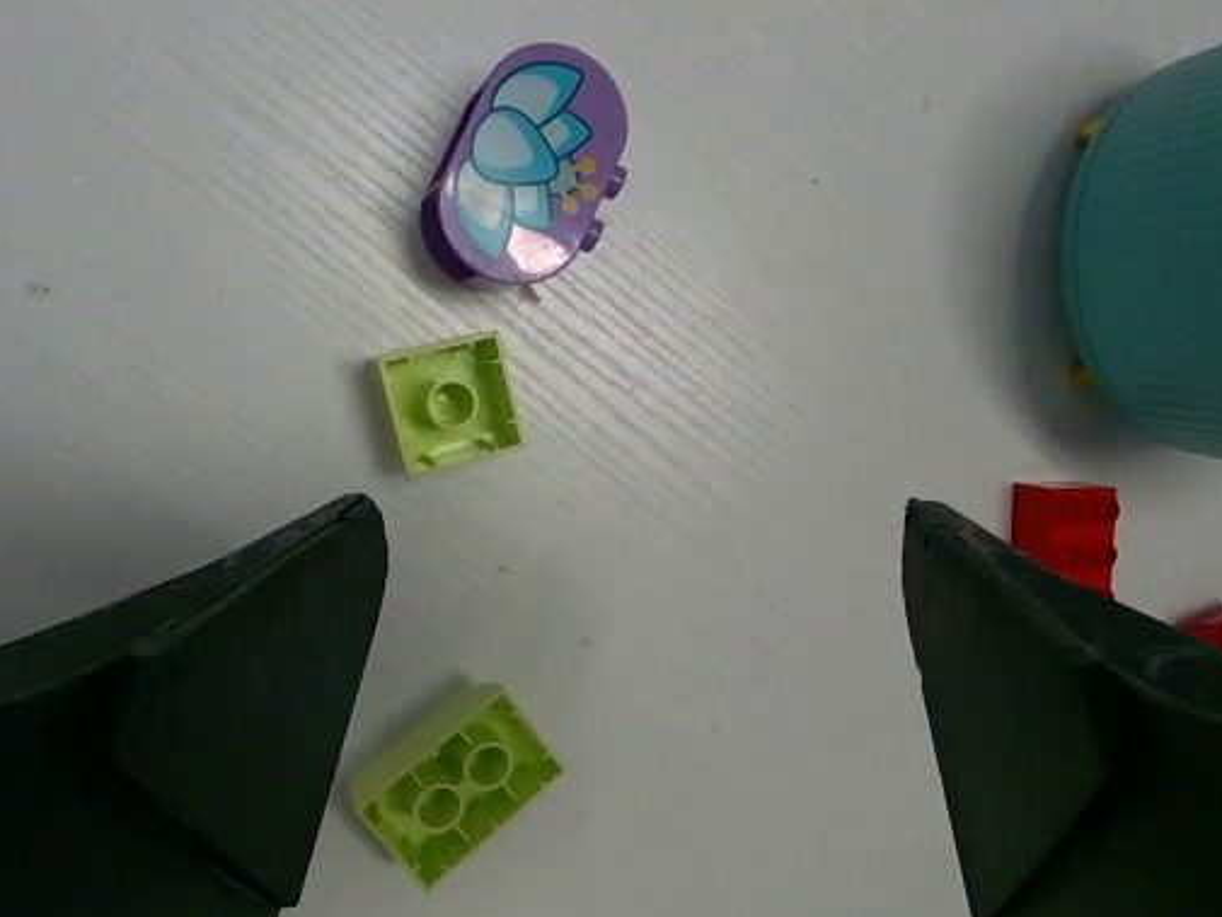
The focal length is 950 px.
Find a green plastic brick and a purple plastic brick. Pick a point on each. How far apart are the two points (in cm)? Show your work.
Green plastic brick: at (453, 780), depth: about 24.9 cm
Purple plastic brick: at (528, 172), depth: about 23.8 cm
Gap across the image: about 15.8 cm
Depth gap = 24.9 - 23.8 = 1.1 cm
Distance = sqrt(gap across the image^2 + depth gap^2) = sqrt(15.8^2 + 1.1^2) = 15.8 cm
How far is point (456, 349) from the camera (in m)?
0.248
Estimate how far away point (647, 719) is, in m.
0.293
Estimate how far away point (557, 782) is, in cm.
28.3
